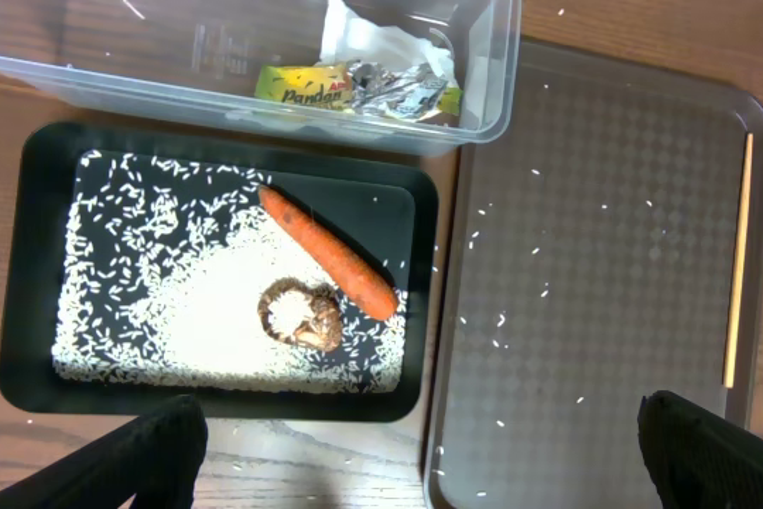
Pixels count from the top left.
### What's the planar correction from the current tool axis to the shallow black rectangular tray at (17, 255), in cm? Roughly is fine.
27 left, 6 down

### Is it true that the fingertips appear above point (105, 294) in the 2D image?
no

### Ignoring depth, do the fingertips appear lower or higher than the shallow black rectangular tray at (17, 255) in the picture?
lower

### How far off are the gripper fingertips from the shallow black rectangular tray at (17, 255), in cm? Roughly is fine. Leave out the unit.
34

